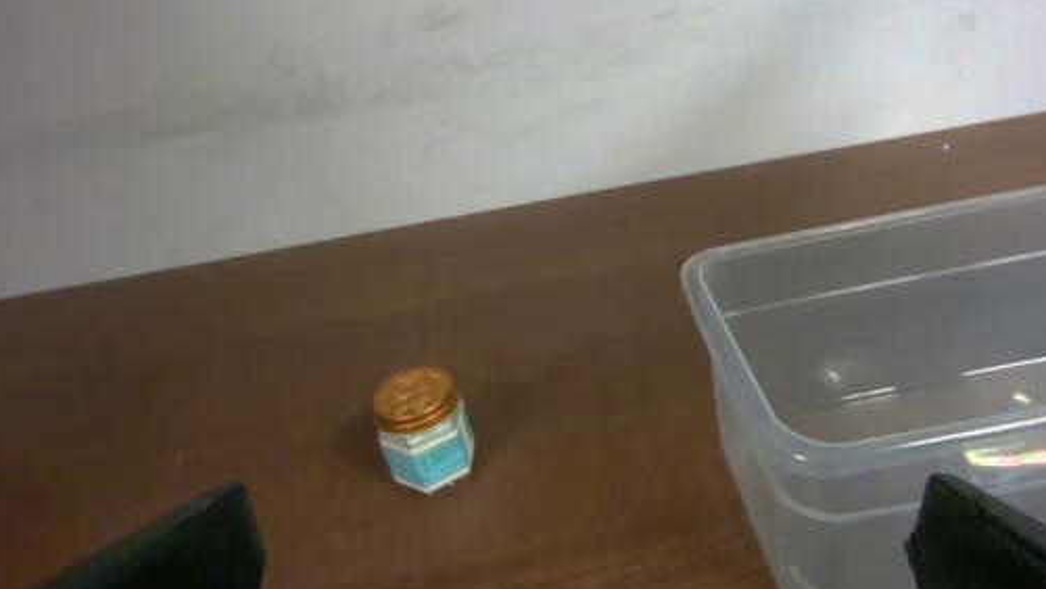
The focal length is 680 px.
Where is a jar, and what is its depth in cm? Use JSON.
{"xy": [426, 437], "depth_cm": 31.5}
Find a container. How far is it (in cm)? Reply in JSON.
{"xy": [963, 339], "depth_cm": 33.8}
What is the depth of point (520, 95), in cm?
57.7
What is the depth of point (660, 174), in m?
0.63
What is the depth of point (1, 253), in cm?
58.5
